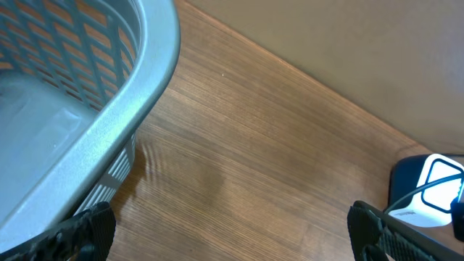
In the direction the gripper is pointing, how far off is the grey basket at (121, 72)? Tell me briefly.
Around 143 mm forward.
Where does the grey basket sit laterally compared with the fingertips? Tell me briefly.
From here, 101 mm to the left.
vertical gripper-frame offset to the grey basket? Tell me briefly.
Target offset 27 mm up.
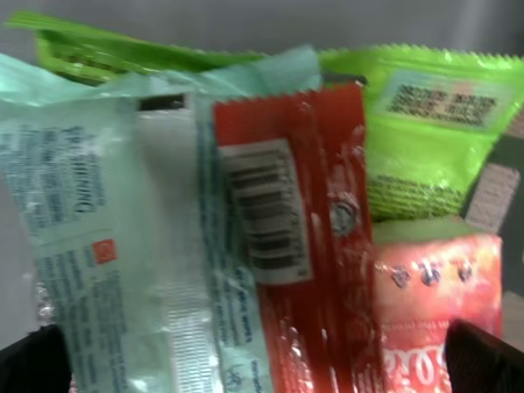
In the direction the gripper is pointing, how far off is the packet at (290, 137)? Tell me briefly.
Around 6 mm forward.
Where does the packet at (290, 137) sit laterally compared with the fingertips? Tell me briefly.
From here, 7 mm to the right.
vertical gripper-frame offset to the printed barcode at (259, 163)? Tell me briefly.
Target offset 46 mm up.
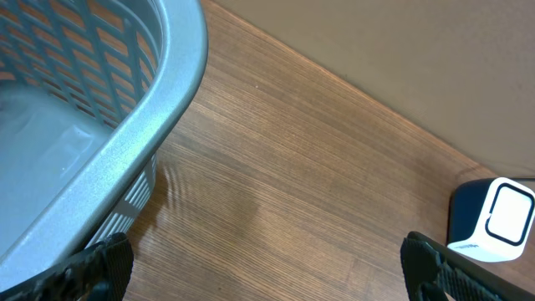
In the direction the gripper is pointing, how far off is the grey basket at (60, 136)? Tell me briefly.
Around 224 mm forward.
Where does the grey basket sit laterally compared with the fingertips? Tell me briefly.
From here, 248 mm to the left.
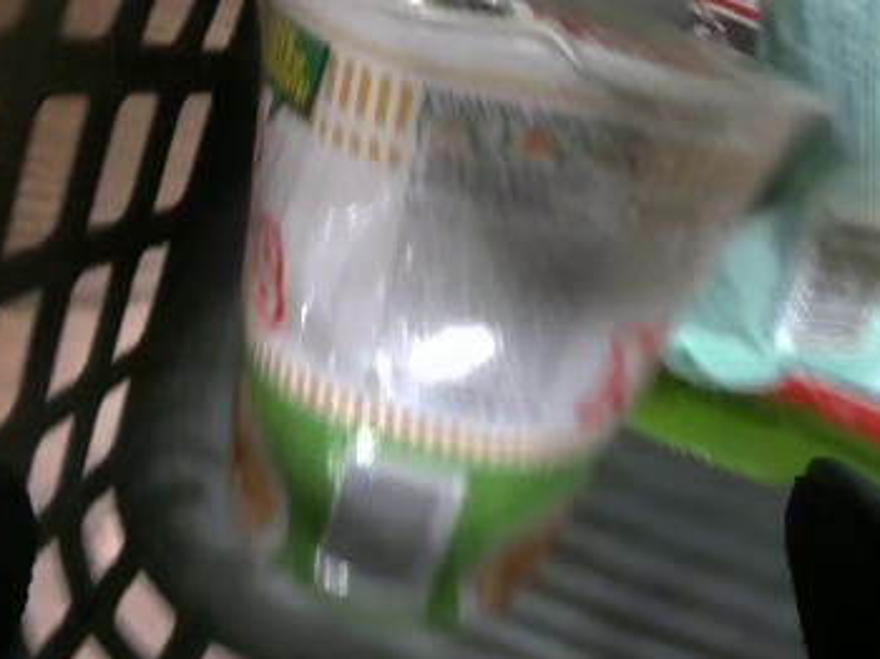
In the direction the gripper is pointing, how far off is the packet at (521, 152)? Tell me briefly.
Around 25 mm forward.
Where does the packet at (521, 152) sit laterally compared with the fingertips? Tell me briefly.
From here, 14 mm to the right.
